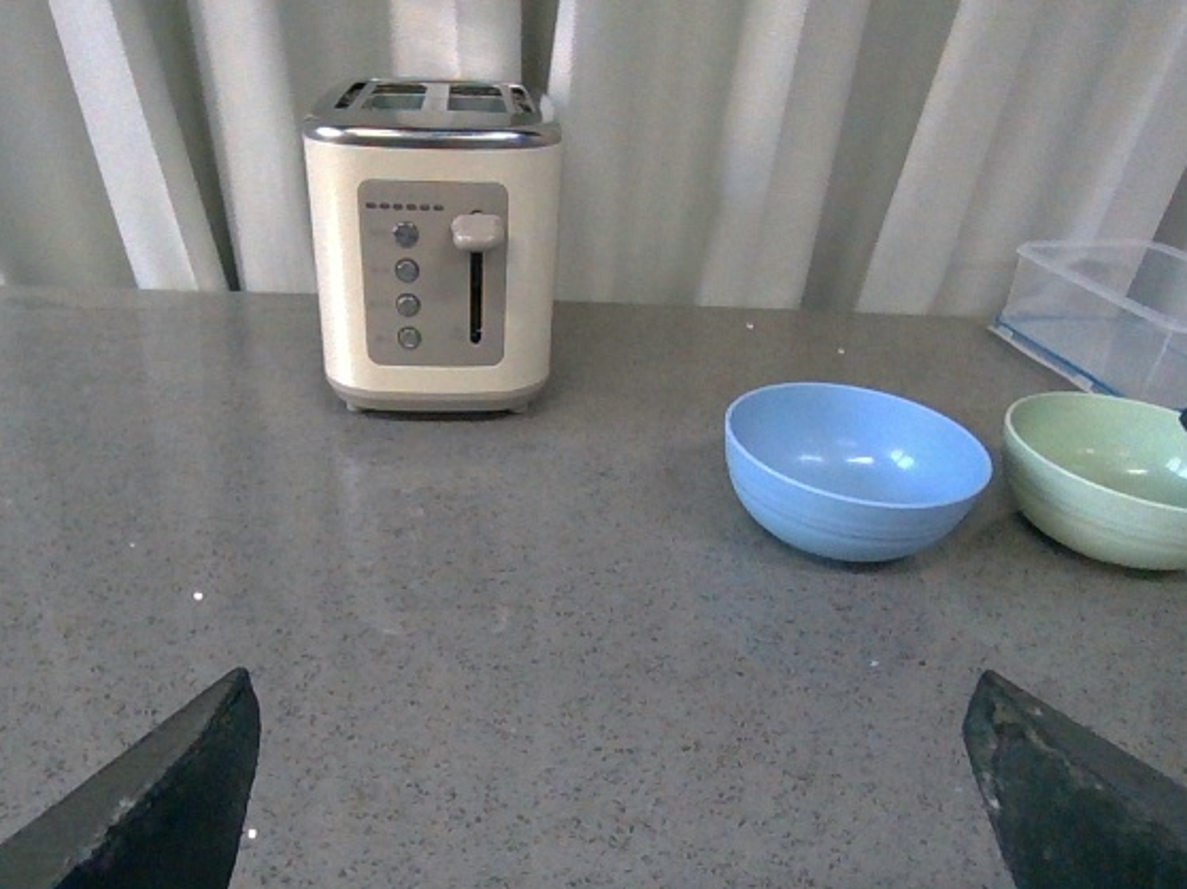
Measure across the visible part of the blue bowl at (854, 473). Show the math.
Real size ≈ 12.7 cm
Edge pixels: (730, 472), (990, 472)
Apparent size = 990 − 730 = 260 px
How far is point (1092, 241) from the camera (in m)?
0.746
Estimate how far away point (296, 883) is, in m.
0.277
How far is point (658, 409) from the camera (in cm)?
59.5
